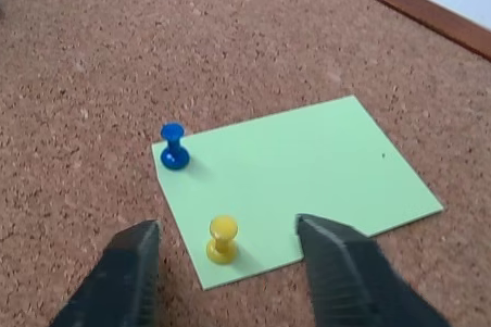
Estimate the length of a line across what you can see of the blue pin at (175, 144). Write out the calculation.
Actual size ~ 1.5 cm
Opposite edges: (175, 122), (175, 170)
Apparent size = 170 - 122 = 48 px
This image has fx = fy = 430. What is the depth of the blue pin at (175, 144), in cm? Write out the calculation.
Distance from the camera = focal length * actual size / apparent size = 430 * 1.5 / 48 = 13.4 cm
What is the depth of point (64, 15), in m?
0.183
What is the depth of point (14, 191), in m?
0.123
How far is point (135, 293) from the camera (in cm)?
6.9
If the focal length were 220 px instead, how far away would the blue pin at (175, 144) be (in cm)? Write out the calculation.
Distance from the camera = focal length * actual size / apparent size = 220 * 1.5 / 48 = 6.9 cm
